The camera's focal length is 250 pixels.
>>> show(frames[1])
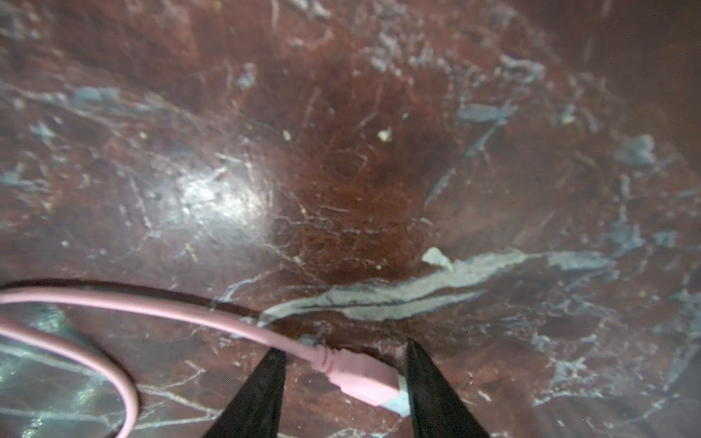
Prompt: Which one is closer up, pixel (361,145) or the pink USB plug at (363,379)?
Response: Pixel (361,145)

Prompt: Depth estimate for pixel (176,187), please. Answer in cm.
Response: 6.5 cm

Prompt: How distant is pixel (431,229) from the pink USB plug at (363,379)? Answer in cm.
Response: 6.1 cm

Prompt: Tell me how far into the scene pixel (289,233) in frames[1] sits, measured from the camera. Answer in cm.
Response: 7.2 cm

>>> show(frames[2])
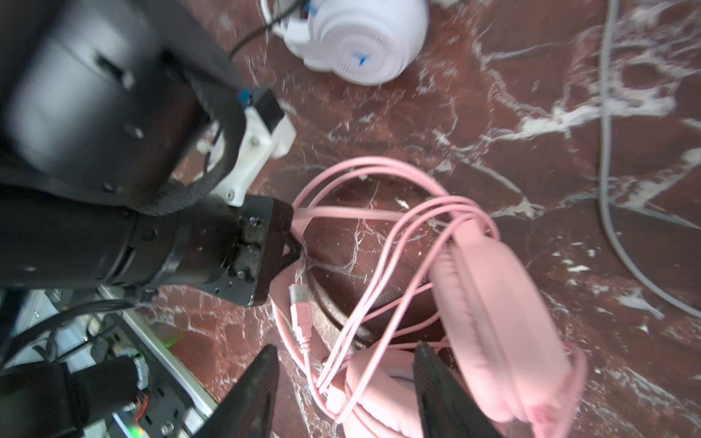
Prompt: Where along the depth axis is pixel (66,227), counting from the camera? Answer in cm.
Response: 8.9 cm

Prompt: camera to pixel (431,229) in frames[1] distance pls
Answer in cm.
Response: 7.1 cm

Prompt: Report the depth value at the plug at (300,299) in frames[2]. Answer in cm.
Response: 19.8 cm

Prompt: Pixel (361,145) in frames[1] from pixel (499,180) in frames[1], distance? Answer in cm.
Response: 3.8 cm

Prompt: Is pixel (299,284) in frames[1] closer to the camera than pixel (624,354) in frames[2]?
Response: Yes

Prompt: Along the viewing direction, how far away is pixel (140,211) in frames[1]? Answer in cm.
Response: 6.8 cm

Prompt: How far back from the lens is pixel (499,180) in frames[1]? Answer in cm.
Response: 6.5 cm

